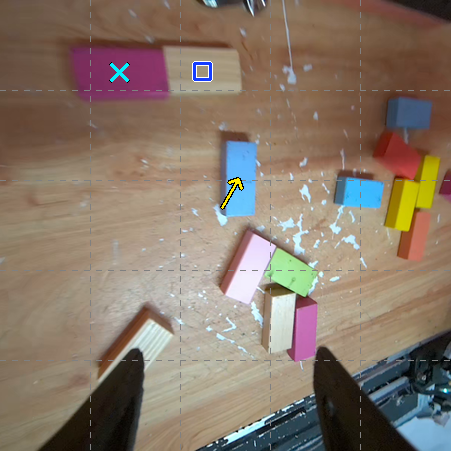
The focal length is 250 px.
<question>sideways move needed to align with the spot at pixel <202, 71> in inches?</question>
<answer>Left: 0.8 inches.</answer>
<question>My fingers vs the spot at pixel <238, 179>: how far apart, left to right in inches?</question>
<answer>Right: 0.4 inches.</answer>
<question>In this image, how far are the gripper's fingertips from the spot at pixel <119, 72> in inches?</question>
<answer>7.1 inches.</answer>
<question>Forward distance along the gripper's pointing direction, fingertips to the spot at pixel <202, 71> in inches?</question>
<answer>6.3 inches.</answer>
